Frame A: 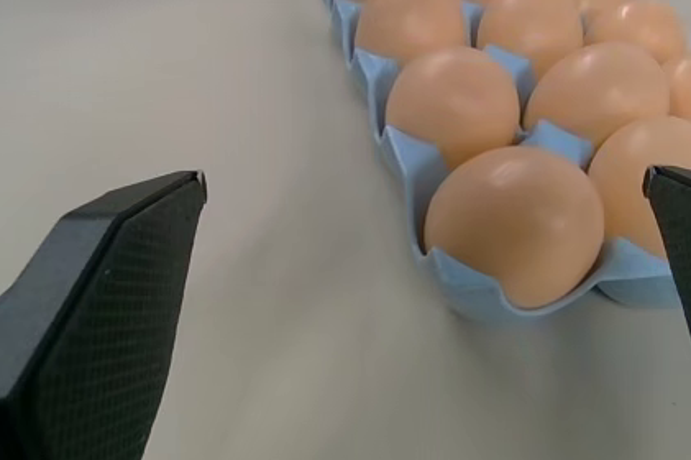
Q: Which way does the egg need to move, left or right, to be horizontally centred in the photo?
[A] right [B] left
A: [B]
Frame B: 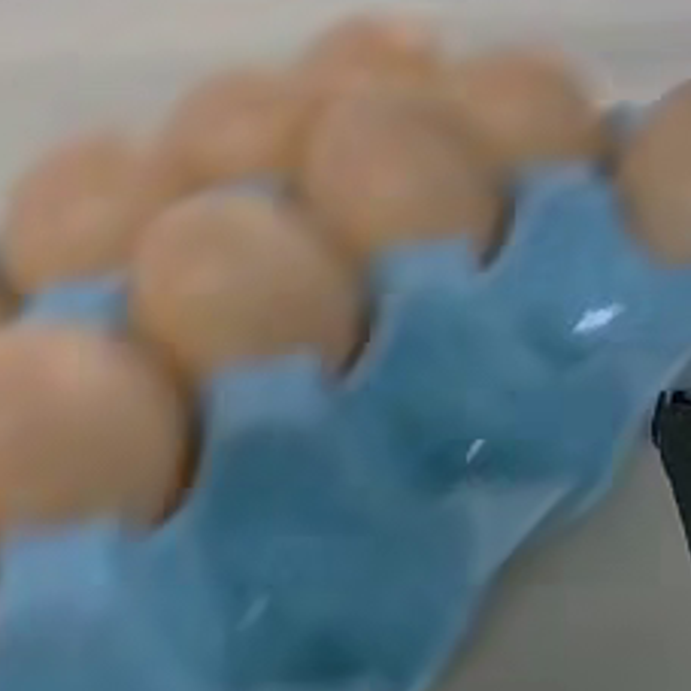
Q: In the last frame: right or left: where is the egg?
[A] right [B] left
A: [B]
